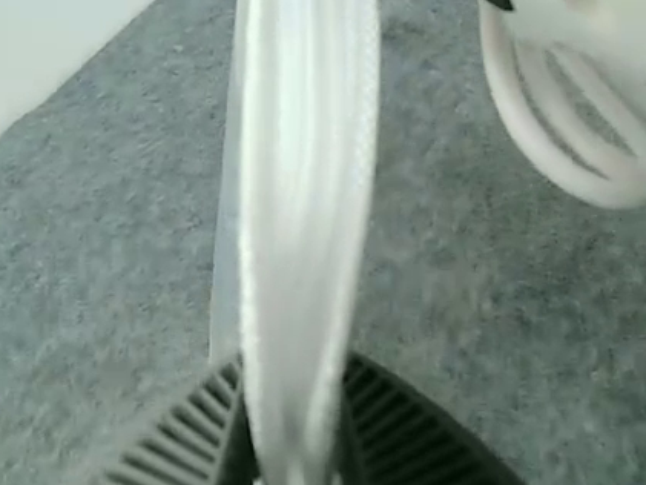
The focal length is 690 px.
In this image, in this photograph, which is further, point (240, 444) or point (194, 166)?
point (194, 166)

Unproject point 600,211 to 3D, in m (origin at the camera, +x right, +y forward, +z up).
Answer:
(0.120, 0.295, 0.014)

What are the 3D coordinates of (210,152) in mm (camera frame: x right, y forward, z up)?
(-61, 378, 49)

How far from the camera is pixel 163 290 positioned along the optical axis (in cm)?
33.1

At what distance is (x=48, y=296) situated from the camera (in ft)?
1.14

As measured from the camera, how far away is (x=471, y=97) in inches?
13.79

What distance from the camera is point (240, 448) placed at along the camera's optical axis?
4.04 inches

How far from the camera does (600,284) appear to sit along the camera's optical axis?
0.28 meters

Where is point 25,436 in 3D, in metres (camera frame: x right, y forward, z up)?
(-0.127, 0.303, -0.083)

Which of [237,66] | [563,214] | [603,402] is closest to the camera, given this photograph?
[603,402]

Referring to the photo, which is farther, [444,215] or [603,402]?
[444,215]

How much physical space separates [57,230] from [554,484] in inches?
10.73

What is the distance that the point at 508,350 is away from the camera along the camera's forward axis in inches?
10.64

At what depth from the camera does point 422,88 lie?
1.193ft

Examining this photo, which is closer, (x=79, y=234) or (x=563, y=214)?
(x=563, y=214)

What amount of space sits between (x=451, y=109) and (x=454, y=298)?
0.11 m

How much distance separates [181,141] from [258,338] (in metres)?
0.29

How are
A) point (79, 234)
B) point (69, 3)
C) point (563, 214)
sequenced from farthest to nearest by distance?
point (69, 3)
point (79, 234)
point (563, 214)

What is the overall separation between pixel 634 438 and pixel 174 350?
18.9cm

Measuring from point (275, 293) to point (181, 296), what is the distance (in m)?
0.22

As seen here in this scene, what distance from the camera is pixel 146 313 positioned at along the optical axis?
0.33 meters

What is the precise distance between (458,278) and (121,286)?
161 mm

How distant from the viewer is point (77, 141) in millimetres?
412
